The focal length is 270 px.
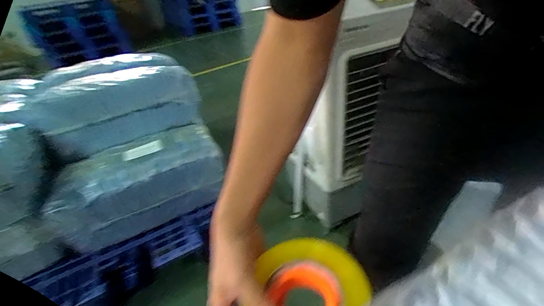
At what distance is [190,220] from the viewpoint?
1.027 metres

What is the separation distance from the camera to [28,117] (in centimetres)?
92.0

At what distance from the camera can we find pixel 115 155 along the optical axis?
100.8 centimetres

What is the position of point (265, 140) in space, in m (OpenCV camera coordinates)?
(-0.008, -0.015, 0.322)

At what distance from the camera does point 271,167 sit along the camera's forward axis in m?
0.330

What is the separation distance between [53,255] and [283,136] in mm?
983

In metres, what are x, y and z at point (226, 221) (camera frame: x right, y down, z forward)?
(-0.054, 0.081, 0.320)

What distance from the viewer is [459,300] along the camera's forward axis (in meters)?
0.154

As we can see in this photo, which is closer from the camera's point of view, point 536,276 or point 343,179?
point 536,276

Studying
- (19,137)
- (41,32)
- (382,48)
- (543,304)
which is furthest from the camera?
(41,32)

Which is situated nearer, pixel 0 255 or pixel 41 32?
pixel 0 255

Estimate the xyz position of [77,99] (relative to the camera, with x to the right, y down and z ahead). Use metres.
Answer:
(-0.687, -0.190, 0.966)

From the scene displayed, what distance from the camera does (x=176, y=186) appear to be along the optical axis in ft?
3.203

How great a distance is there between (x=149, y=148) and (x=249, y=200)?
816mm

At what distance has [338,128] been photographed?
823mm

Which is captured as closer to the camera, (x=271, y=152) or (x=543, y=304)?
(x=543, y=304)

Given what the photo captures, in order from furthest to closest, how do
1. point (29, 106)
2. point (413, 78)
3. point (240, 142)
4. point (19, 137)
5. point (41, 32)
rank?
1. point (41, 32)
2. point (29, 106)
3. point (19, 137)
4. point (413, 78)
5. point (240, 142)

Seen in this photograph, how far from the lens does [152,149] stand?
1.014 metres

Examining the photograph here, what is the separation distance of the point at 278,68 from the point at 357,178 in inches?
28.37

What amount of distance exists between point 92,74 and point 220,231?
3.539 ft

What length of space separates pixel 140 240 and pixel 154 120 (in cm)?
46.2

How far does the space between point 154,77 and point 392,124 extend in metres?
0.925

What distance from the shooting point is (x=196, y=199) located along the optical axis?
105.2cm
